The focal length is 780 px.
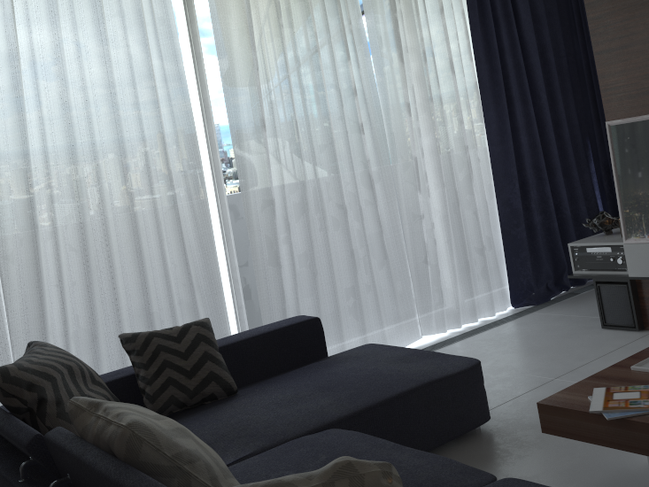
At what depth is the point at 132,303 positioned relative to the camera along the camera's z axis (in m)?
4.14

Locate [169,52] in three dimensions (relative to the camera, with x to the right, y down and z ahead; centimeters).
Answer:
(-85, -104, 422)

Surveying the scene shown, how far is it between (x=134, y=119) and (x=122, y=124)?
0.08m

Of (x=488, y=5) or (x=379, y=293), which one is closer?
(x=379, y=293)

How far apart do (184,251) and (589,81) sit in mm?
3608

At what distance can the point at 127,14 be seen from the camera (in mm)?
4119

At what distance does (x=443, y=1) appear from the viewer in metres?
5.37

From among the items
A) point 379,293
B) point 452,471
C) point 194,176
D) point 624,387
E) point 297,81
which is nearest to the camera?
point 452,471

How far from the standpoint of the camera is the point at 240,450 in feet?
9.31

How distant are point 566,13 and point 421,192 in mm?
2163

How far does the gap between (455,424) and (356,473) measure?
1.82 meters

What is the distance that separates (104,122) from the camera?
4.04 m

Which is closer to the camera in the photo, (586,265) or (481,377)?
(481,377)

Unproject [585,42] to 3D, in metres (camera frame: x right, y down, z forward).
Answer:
(2.08, -1.59, 6.01)

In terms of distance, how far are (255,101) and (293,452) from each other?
2.28 m

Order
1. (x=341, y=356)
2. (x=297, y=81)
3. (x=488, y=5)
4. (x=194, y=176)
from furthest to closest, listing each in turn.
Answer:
1. (x=488, y=5)
2. (x=297, y=81)
3. (x=194, y=176)
4. (x=341, y=356)

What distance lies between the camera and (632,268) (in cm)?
442

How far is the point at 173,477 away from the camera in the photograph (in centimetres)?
204

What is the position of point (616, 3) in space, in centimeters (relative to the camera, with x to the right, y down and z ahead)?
(163, -133, 417)

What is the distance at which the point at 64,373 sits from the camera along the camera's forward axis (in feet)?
9.72

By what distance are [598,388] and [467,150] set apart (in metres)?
2.94

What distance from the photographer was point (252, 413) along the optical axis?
10.2 feet

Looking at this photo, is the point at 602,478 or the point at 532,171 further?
the point at 532,171
